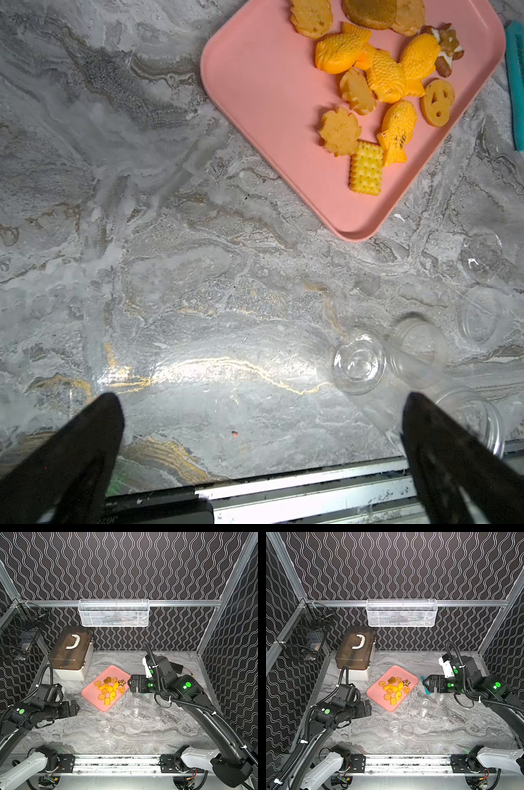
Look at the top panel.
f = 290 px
Along its own axes, the gripper should go toward the cookies at (385, 73) by 118 millimetres right and 102 millimetres up.
Measured at the fingertips, my distance to the tray at (259, 101) is 245 millimetres.
The forward offset of the cookies at (385, 73) from the gripper's fingertips along the gripper's pointing direction is 261 millimetres.
